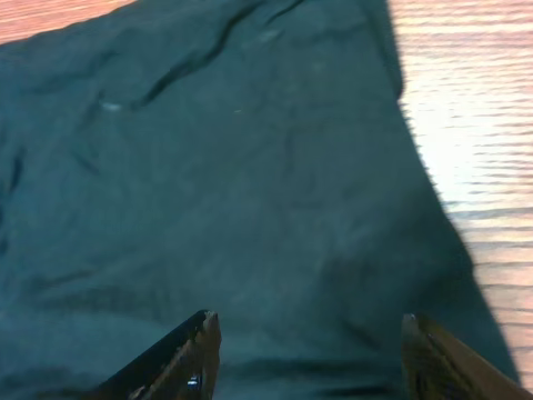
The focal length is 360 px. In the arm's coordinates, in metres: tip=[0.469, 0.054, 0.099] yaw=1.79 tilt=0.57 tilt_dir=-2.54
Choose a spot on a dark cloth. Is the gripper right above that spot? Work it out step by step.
Dark cloth: pixel (202, 177)
Going straight down, the gripper lands at: (353, 281)
Gap right in the image ≈ -0.096 m
Gap up in the image ≈ 0.060 m
Image right, in the arm's axes = (cos(yaw), sin(yaw)) = (cos(1.79), sin(1.79)) = (-0.217, 0.976)
Image up, in the arm's axes = (-sin(yaw), cos(yaw)) = (-0.976, -0.217)
Move = gap right × image right + gap up × image up = -0.096 × (-0.217, 0.976) + 0.060 × (-0.976, -0.217) = (-0.038, -0.107) m
Goal = tip + move = (0.469, 0.054) + (-0.038, -0.107) = (0.431, -0.053) m
Length of the move = √((-0.038)² + (-0.107)²) = 0.114 m
Lined up (within 0.02 m)? 0.114 ≥ 0.02, so no
